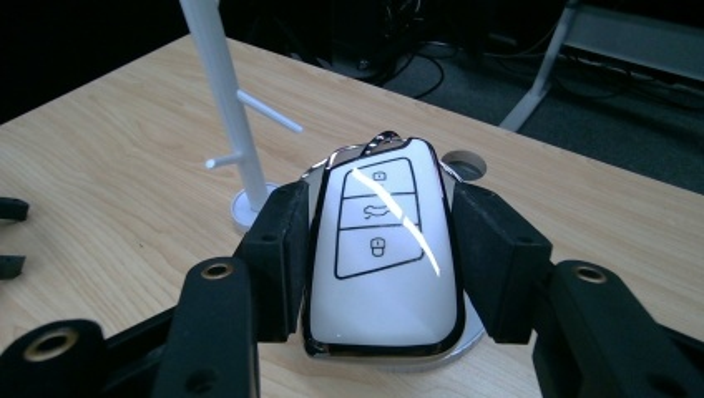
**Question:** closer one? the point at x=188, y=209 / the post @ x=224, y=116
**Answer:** post @ x=224, y=116

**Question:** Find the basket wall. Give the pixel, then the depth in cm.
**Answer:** not in this picture

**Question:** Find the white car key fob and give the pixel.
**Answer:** x=382, y=252

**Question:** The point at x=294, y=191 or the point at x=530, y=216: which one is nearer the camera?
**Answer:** point at x=294, y=191

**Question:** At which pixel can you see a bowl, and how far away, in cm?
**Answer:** no bowl in this image

